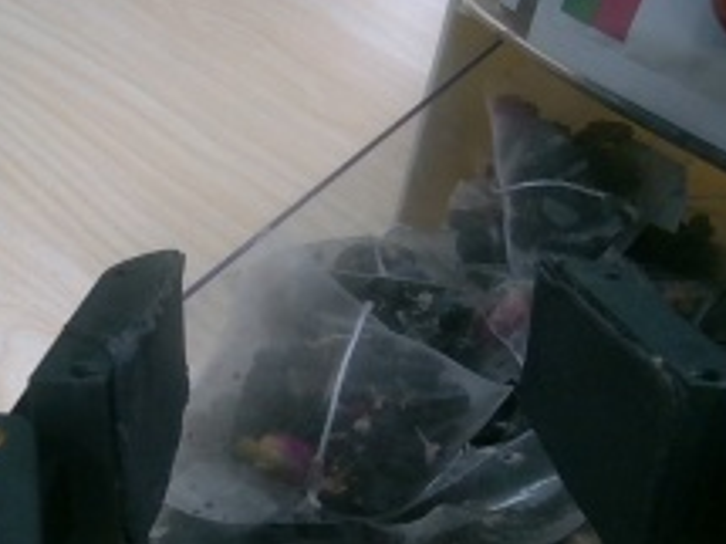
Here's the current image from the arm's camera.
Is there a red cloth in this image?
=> no
